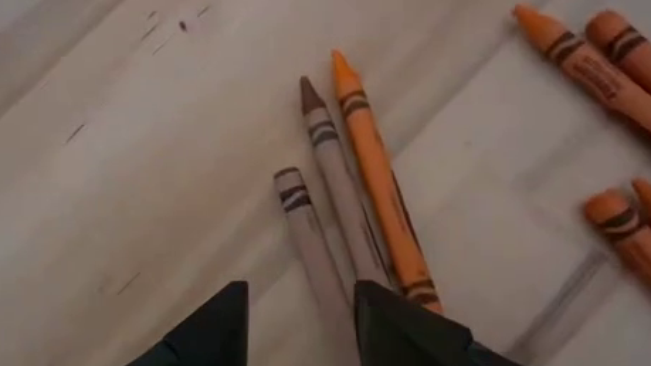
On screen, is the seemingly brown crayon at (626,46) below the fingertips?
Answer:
No.
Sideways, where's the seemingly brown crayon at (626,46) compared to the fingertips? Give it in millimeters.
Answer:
Lining my fingers up with the seemingly brown crayon at (626,46) takes a sideways move of 97 millimeters to the right.
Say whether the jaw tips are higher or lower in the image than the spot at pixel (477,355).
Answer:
In the image, the jaw tips appear higher than the spot at pixel (477,355).
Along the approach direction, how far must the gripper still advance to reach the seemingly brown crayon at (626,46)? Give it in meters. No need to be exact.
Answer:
The axial distance from the jaws to the seemingly brown crayon at (626,46) is 0.05 meters.
